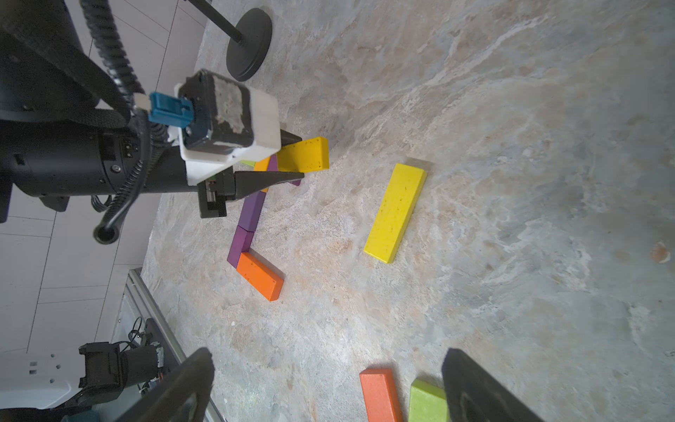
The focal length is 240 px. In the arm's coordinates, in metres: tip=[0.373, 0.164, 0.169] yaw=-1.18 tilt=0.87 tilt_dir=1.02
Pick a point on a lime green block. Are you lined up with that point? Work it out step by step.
Lime green block: pixel (427, 409)
Spot straight below the gripper: (424, 311)
Gap right in the image ≈ -0.001 m
Gap up in the image ≈ -0.072 m
Image right, in the arm's axes = (cos(yaw), sin(yaw)) = (cos(-1.18), sin(-1.18)) = (0.381, -0.925)
Image up, in the arm's axes = (-sin(yaw), cos(yaw)) = (0.925, 0.381)
Move = gap right * image right + gap up * image up = -0.001 * (0.381, -0.925) + (-0.072) * (0.925, 0.381) = (-0.067, -0.027) m
Goal = tip + move = (0.373, 0.164) + (-0.067, -0.027) = (0.306, 0.137) m
Distance to move = sqrt((-0.067)^2 + (-0.027)^2) = 0.072 m
Lined up (within 0.02 m)? 0.072 >= 0.02, so no
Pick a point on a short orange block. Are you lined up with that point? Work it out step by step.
Short orange block: pixel (268, 283)
Spot straight below the gripper: (424, 311)
Gap right in the image ≈ -0.202 m
Gap up in the image ≈ 0.019 m
Image right, in the arm's axes = (cos(yaw), sin(yaw)) = (cos(-1.18), sin(-1.18)) = (0.381, -0.925)
Image up, in the arm's axes = (-sin(yaw), cos(yaw)) = (0.925, 0.381)
Move = gap right * image right + gap up * image up = -0.202 * (0.381, -0.925) + 0.019 * (0.925, 0.381) = (-0.059, 0.194) m
Goal = tip + move = (0.373, 0.164) + (-0.059, 0.194) = (0.314, 0.358) m
Distance to move = sqrt((-0.059)^2 + 0.194^2) = 0.203 m
Lined up (within 0.02 m)? 0.203 >= 0.02, so no
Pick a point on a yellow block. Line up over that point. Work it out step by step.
Yellow block: pixel (409, 178)
Spot straight below the gripper: (424, 311)
Gap right in the image ≈ -0.002 m
Gap up in the image ≈ 0.118 m
Image right, in the arm's axes = (cos(yaw), sin(yaw)) = (cos(-1.18), sin(-1.18)) = (0.381, -0.925)
Image up, in the arm's axes = (-sin(yaw), cos(yaw)) = (0.925, 0.381)
Move = gap right * image right + gap up * image up = -0.002 * (0.381, -0.925) + 0.118 * (0.925, 0.381) = (0.108, 0.047) m
Goal = tip + move = (0.373, 0.164) + (0.108, 0.047) = (0.481, 0.211) m
Distance to move = sqrt(0.108^2 + 0.047^2) = 0.118 m
Lined up to begin with (within 0.02 m)? 0.118 >= 0.02, so no
